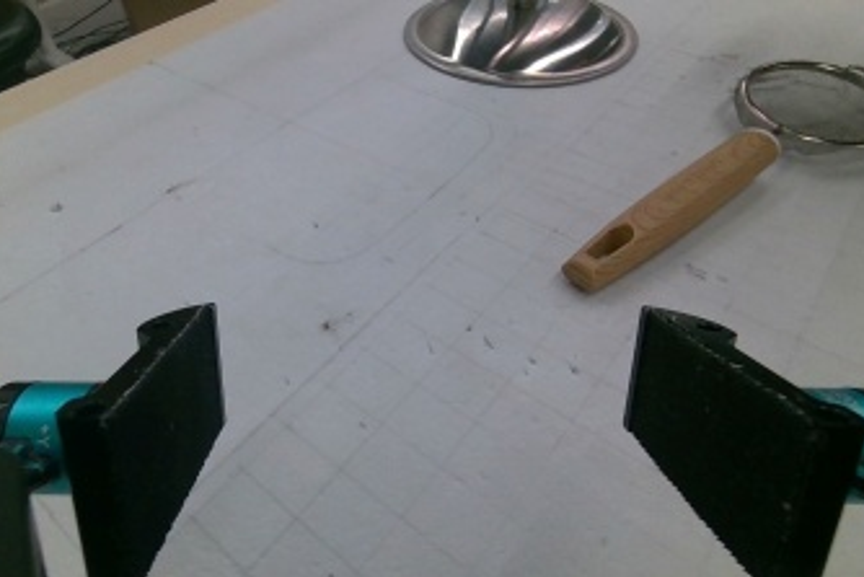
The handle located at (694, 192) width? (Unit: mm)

20

